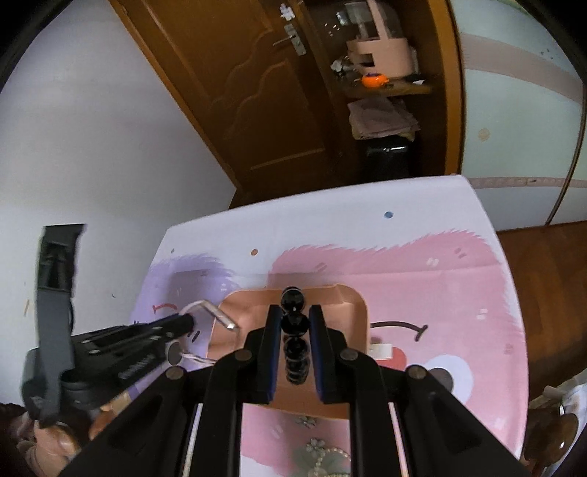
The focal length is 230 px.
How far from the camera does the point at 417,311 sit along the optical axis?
0.716 feet

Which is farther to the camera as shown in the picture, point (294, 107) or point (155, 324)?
point (294, 107)

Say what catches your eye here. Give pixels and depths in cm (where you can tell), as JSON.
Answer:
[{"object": "black bead bracelet", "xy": [293, 348]}, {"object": "tray", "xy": [352, 304]}, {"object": "wooden door", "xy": [256, 91], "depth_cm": 102.2}, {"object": "watch", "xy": [216, 313]}, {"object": "pearl necklace", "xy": [323, 455]}]

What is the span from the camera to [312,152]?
1.348 meters

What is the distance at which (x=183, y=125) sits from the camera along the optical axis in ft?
3.663

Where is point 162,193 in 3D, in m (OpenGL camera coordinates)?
(-0.690, 0.309, -1.006)

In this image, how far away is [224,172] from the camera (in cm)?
151.7

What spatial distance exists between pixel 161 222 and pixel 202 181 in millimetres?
431

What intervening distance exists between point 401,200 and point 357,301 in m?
0.184

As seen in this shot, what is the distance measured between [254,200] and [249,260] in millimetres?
1410

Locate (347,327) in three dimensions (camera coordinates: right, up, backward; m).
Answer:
(0.059, -0.083, -0.237)

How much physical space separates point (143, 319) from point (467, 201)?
24.57 inches

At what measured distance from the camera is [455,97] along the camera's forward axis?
15.06 inches

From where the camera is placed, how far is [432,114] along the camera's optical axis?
21.22 inches

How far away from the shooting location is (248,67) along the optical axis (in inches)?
35.07

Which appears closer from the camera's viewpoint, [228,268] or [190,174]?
[228,268]

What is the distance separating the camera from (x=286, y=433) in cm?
18.7

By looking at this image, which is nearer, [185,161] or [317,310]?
[317,310]
